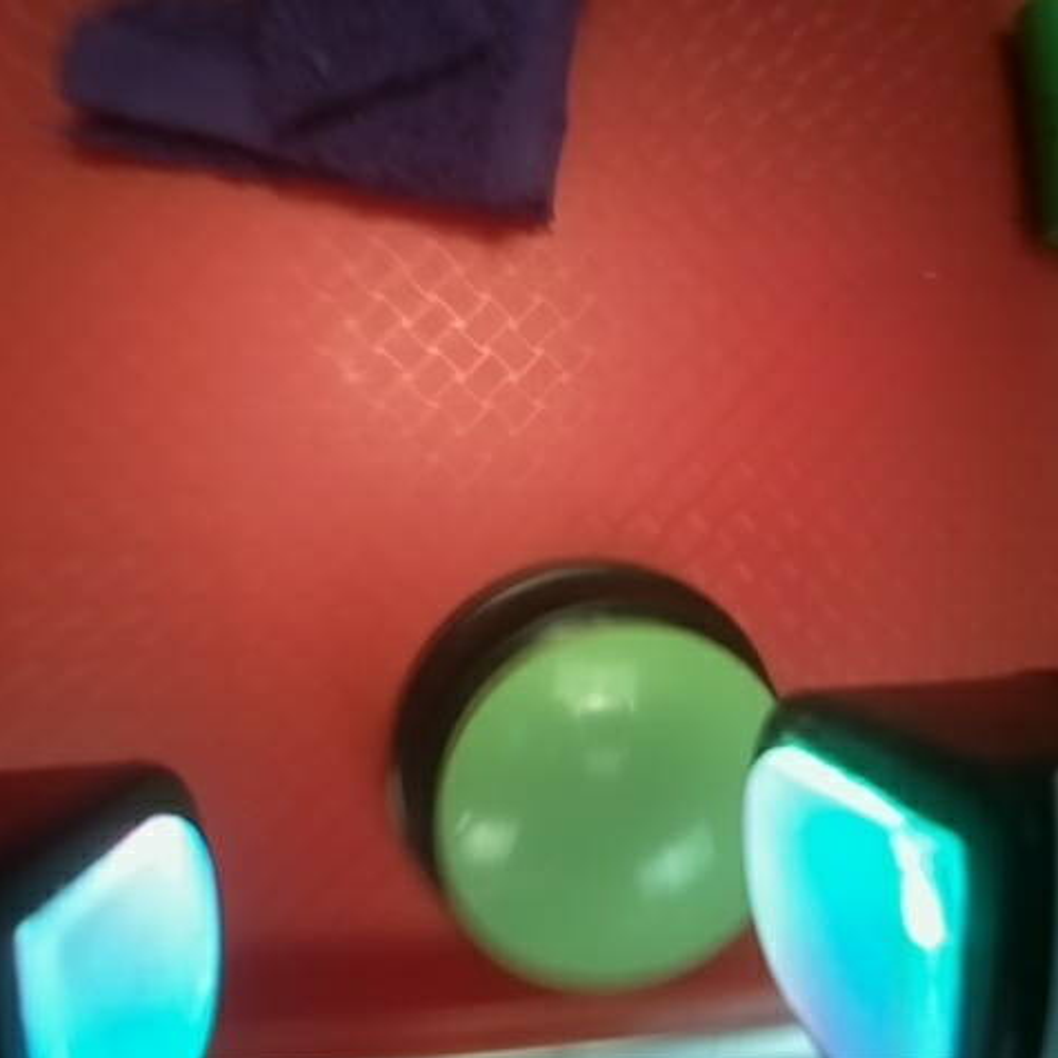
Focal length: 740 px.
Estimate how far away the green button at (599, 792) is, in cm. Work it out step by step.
Actual size ~ 7.5 cm
Endpoints: (575, 988), (622, 620)
Apparent size = sqrt((622 - 575)**2 + (988 - 620)**2) = 371 px
Depth = focal length * actual size / apparent size = 740 * 7.5 / 371 = 15.0 cm
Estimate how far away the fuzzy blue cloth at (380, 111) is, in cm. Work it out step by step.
Actual size ~ 9.9 cm
Endpoints: (81, 111), (565, 111)
Apparent size = 565 - 81 = 484 px
Depth = focal length * actual size / apparent size = 740 * 9.9 / 484 = 15.1 cm
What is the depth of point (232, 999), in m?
0.160
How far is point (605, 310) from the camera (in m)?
0.168
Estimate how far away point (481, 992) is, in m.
0.164
